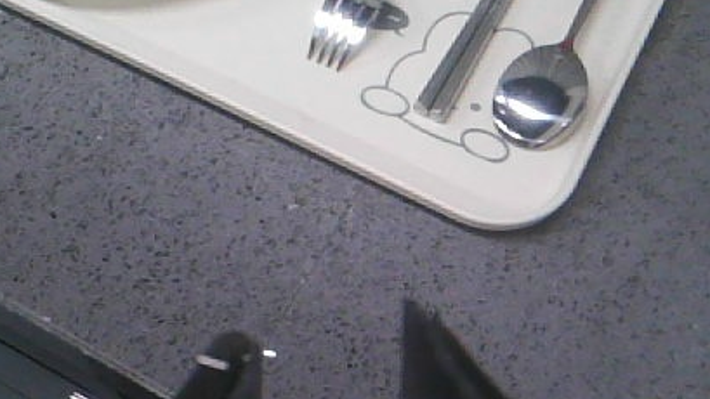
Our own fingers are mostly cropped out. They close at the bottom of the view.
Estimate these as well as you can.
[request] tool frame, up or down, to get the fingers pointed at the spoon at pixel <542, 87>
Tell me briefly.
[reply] Shift down.
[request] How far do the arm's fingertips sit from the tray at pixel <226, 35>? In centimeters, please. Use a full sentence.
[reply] Distance from the claw tips to the tray at pixel <226, 35> is estimated at 28.9 cm.
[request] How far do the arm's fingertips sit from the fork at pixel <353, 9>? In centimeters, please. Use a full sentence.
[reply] Distance from the claw tips to the fork at pixel <353, 9> is estimated at 29.4 cm.
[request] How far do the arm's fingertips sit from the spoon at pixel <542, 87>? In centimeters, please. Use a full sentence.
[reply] Distance from the claw tips to the spoon at pixel <542, 87> is estimated at 27.0 cm.
